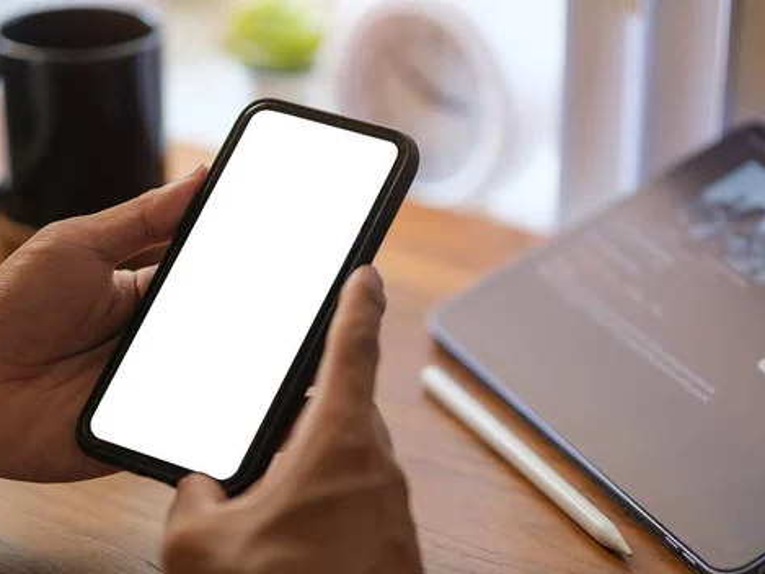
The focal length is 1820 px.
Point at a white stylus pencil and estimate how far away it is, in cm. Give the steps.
Location: (522, 459)
Opposite edges: (423, 369), (632, 553)
Span in pixels = sqrt((632 - 423)^2 + (553 - 369)^2) = 278 px
Real span ≈ 11.8 cm
Distance = focal length * real span / span in pixels = 1820 * 11.8 / 278 = 77.3 cm
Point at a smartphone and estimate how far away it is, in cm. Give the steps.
Location: (248, 295)
Opposite edges: (144, 475), (349, 119)
Span in pixels = sqrt((349 - 144)^2 + (475 - 119)^2) = 411 px
Real span ≈ 16.2 cm
Distance = focal length * real span / span in pixels = 1820 * 16.2 / 411 = 71.7 cm
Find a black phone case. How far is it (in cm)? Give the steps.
Location: (315, 335)
Opposite edges: (149, 475), (377, 126)
Span in pixels = sqrt((377 - 149)^2 + (475 - 126)^2) = 417 px
Real span ≈ 16.0 cm
Distance = focal length * real span / span in pixels = 1820 * 16.0 / 417 = 69.8 cm
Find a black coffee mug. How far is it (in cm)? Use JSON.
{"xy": [69, 113], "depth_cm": 85.7}
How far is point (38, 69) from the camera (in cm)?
84.8
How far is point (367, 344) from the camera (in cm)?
65.1
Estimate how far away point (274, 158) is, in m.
0.738
